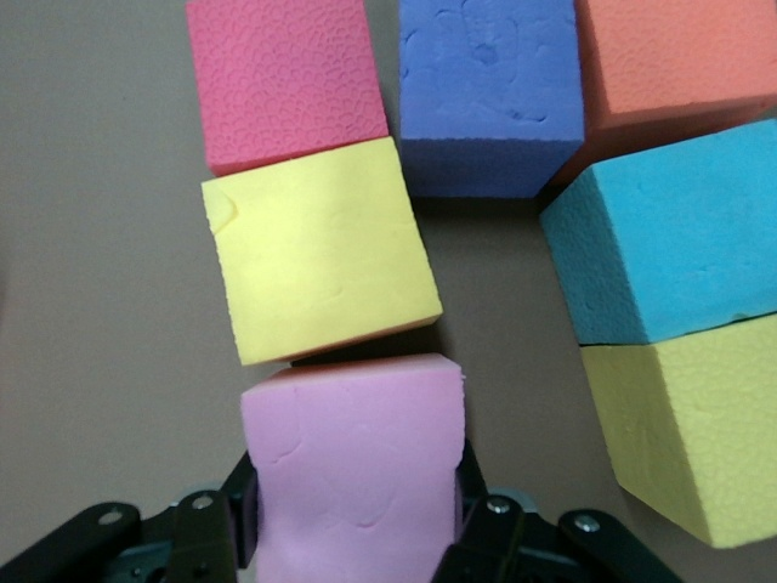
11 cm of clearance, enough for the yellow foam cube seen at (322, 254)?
yep
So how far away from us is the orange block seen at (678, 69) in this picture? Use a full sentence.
From the viewpoint of this photo, the orange block seen at (678, 69) is 14.7 cm away.
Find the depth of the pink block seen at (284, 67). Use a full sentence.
In this image, the depth of the pink block seen at (284, 67) is roughly 15.2 cm.
